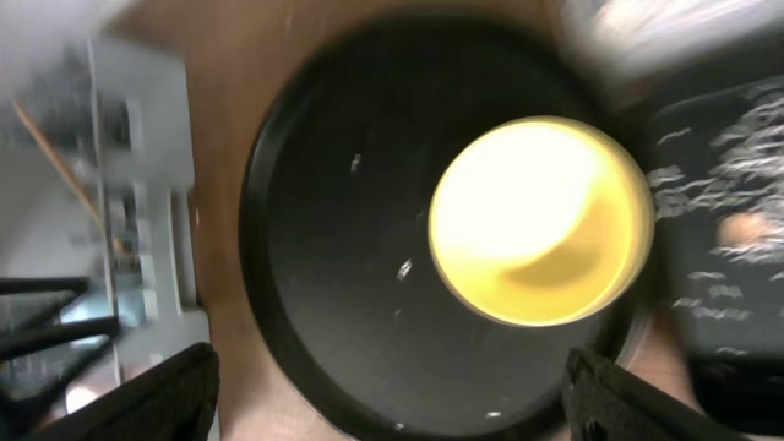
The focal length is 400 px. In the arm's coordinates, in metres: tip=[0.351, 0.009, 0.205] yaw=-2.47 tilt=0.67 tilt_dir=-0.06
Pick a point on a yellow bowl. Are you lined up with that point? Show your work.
Yellow bowl: at (540, 226)
Going straight down, the gripper lands at: (540, 273)
Gap right in the image ≈ -0.001 m
Gap up in the image ≈ 0.031 m
Image right, in the arm's axes = (cos(yaw), sin(yaw)) = (cos(-2.47), sin(-2.47)) = (-0.783, -0.622)
Image up, in the arm's axes = (-sin(yaw), cos(yaw)) = (0.622, -0.783)
Move = gap right × image right + gap up × image up = -0.001 × (-0.783, -0.622) + 0.031 × (0.622, -0.783) = (0.020, -0.024) m
Target = tip + move = (0.351, 0.009) + (0.020, -0.024) = (0.371, -0.015) m
Distance to move = √(0.020² + (-0.024)²) = 0.031 m
Lined up (within 0.02 m)? 0.031 ≥ 0.02, so no
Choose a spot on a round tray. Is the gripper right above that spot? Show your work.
Round tray: at (412, 371)
Going straight down, the gripper lands at: (540, 273)
Gap right in the image ≈ -0.103 m
Gap up in the image ≈ -0.092 m
Image right, in the arm's axes = (cos(yaw), sin(yaw)) = (cos(-2.47), sin(-2.47)) = (-0.783, -0.622)
Image up, in the arm's axes = (-sin(yaw), cos(yaw)) = (0.622, -0.783)
Move = gap right × image right + gap up × image up = -0.103 × (-0.783, -0.622) + (-0.092) × (0.622, -0.783) = (0.023, 0.136) m
Target = tip + move = (0.351, 0.009) + (0.023, 0.136) = (0.374, 0.145) m
Distance to move = √(0.023² + 0.136²) = 0.138 m
Lined up (within 0.02 m)? 0.138 ≥ 0.02, so no
